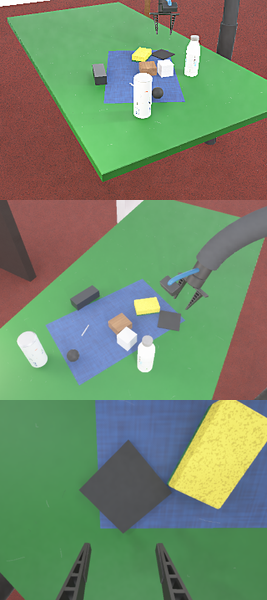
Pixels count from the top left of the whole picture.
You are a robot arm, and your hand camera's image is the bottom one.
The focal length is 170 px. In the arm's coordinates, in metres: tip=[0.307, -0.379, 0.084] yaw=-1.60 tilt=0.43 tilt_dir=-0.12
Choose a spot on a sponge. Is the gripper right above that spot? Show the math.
Sponge: pixel (221, 451)
Spot straight below the gripper: (120, 516)
Error right in the image ≈ 0.096 m
Error up in the image ≈ 0.073 m
Image right, in the arm's axes = (cos(yaw), sin(yaw)) = (cos(-1.60), sin(-1.60)) = (-0.029, -1.000)
Image up, in the arm's axes = (-sin(yaw), cos(yaw)) = (1.000, -0.029)
Move = error right × image right + error up × image up = 0.096 × (-0.029, -1.000) + 0.073 × (1.000, -0.029) = (0.070, -0.098) m
Goal = tip + move = (0.307, -0.379) + (0.070, -0.098) = (0.377, -0.477) m
Distance to move = √(0.070² + (-0.098)²) = 0.120 m
Lined up (within 0.02 m)? 0.120 ≥ 0.02, so no
